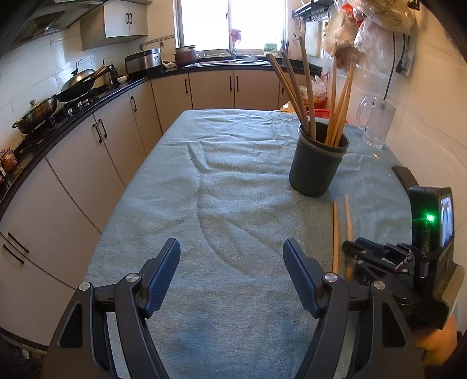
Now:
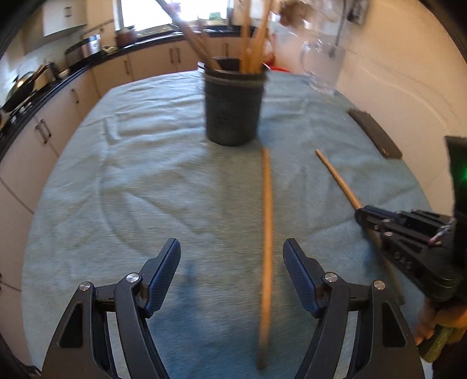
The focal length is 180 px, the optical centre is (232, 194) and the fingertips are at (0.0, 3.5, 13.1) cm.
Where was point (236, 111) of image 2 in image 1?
[320, 172]
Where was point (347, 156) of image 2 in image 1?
[389, 211]
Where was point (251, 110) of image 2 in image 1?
[329, 173]
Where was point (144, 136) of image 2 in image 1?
[235, 172]
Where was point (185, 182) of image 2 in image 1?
[277, 222]
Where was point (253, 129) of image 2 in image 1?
[327, 186]
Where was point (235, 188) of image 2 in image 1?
[314, 231]
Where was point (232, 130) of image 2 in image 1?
[312, 184]
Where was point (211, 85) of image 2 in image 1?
[304, 147]
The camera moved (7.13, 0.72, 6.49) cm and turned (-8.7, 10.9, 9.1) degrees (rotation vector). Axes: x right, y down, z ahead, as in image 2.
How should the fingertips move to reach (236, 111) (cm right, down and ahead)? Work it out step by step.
In image 1: (320, 172)
Lens distortion: too large to triangulate
Depth ≈ 18.8 cm
Right of the camera ≈ 0.5 cm
Down from the camera ≈ -9.3 cm
Offset = (right, down, depth) - fingertips = (0.5, -9.3, 18.8) - (0.0, 3.5, 13.1) = (0.5, -12.8, 5.7) cm
Between the fingers? no
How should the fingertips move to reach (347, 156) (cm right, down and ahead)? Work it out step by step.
In image 1: (389, 211)
Lens distortion: too large to triangulate
Depth ≈ 23.7 cm
Right of the camera ≈ 18.1 cm
Down from the camera ≈ -6.0 cm
Offset = (right, down, depth) - fingertips = (18.1, -6.0, 23.7) - (0.0, 3.5, 13.1) = (18.1, -9.5, 10.6) cm
Between the fingers? no
